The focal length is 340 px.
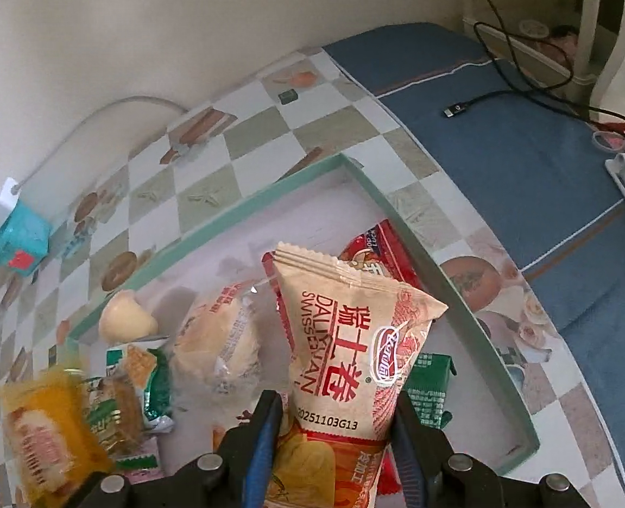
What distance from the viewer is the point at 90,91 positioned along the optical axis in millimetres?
325

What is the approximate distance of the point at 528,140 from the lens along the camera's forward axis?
0.796ft

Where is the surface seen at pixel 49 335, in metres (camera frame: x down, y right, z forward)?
(0.079, -0.317, 0.299)

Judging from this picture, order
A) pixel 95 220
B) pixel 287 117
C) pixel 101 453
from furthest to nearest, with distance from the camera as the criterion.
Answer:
pixel 95 220, pixel 287 117, pixel 101 453

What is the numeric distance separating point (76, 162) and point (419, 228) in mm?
459

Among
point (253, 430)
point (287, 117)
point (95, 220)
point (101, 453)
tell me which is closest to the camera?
point (253, 430)

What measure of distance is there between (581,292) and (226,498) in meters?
0.233

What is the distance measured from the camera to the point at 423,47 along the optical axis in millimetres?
353

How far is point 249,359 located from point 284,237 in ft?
0.335

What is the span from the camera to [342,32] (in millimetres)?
405

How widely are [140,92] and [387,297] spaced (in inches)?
17.06

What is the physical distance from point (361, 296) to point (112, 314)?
0.687 ft

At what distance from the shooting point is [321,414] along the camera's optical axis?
9.1 centimetres

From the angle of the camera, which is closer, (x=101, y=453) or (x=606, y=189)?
(x=101, y=453)

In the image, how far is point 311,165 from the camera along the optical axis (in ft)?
0.795

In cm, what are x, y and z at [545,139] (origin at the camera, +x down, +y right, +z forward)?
(-11.5, 20.7, 23.9)

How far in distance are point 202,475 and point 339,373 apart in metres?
0.049

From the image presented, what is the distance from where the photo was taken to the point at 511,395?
0.138 m

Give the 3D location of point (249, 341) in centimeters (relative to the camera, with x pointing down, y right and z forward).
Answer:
(4.8, -3.6, 18.0)

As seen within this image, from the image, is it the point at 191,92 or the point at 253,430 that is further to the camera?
the point at 191,92

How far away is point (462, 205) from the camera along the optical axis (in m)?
0.226

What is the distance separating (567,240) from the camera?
19.1 centimetres

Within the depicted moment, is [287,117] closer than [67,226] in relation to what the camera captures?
Yes
